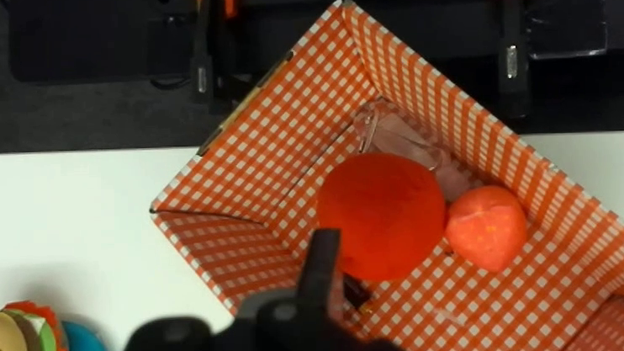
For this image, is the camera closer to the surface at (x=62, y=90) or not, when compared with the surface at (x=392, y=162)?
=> No
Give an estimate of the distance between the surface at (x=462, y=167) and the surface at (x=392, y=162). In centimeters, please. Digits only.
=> 7.4
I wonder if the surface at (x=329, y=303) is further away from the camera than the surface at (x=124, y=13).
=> No
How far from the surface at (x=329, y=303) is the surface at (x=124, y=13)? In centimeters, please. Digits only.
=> 42.7
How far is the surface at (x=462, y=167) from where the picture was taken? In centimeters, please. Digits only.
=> 41.8
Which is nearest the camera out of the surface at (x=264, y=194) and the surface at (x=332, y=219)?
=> surface at (x=332, y=219)
